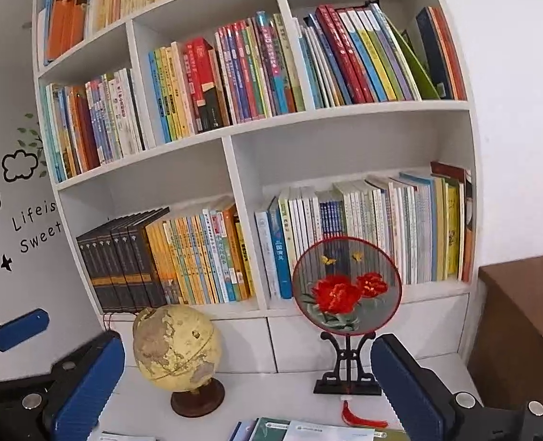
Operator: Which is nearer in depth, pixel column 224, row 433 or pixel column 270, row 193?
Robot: pixel column 224, row 433
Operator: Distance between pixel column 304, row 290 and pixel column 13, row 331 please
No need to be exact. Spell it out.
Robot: forty-eight centimetres
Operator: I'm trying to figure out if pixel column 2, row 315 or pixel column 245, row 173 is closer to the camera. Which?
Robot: pixel column 245, row 173
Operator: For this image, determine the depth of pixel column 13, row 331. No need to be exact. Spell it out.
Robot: fourteen centimetres
